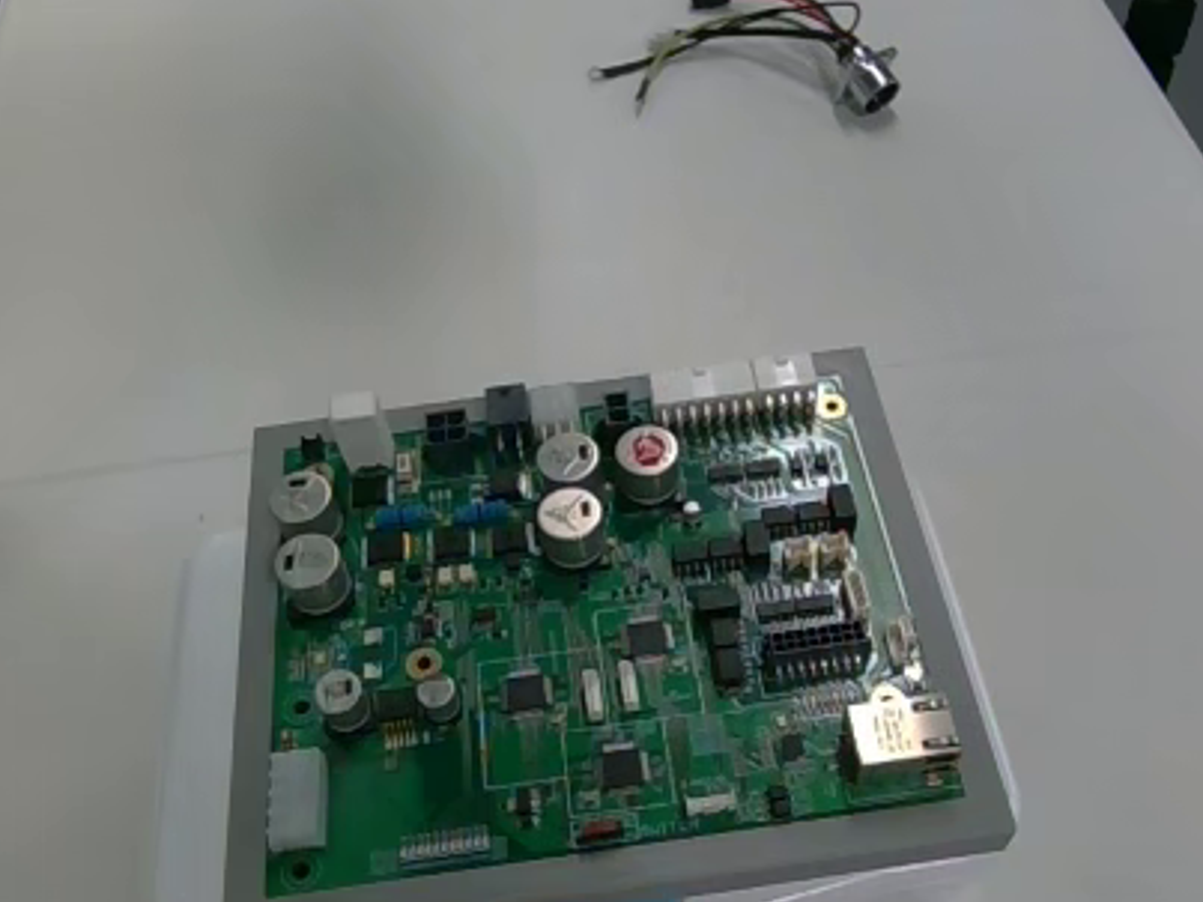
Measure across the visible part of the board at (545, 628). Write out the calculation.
Physical size ≈ 16.9 cm
Edge pixels: (275, 665), (902, 580)
Apparent size = √((902 − 275)² + (665 − 580)²) = 633 px
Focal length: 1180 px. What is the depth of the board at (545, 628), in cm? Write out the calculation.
Distance from the camera = focal length × physical size ÷ apparent size = 1180 × 16.9 ÷ 633 = 31.5 cm
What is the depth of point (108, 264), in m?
0.631
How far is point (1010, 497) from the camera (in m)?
0.510
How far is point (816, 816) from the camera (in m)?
0.285
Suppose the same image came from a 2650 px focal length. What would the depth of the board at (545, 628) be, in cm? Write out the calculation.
Distance from the camera = focal length × physical size ÷ apparent size = 2650 × 16.9 ÷ 633 = 70.8 cm
